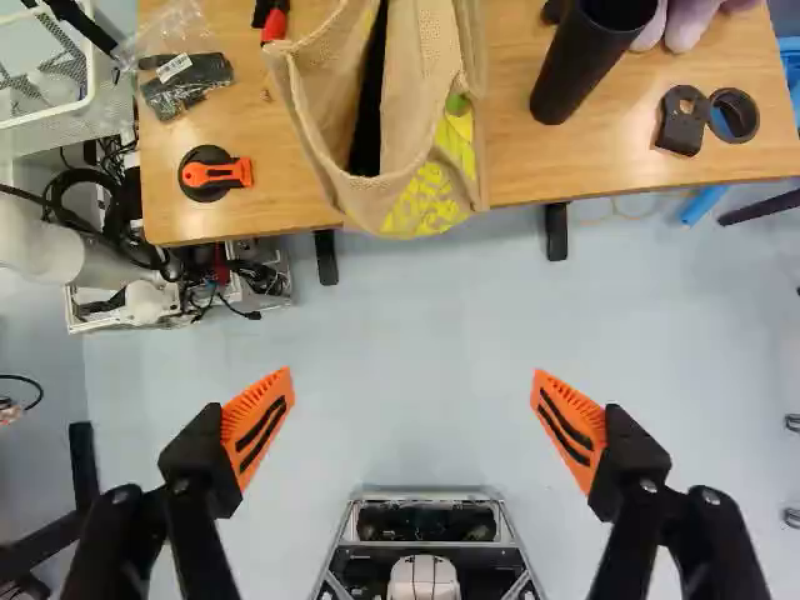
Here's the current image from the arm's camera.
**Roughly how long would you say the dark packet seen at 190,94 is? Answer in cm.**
14.5cm.

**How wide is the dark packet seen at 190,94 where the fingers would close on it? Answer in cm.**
8.3cm.

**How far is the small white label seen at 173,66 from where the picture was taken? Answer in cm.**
44.7cm.

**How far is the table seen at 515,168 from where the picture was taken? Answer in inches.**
17.5in.

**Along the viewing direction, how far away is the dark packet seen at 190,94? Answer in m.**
0.450m.

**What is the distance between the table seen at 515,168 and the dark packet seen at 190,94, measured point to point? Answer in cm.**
50.6cm.

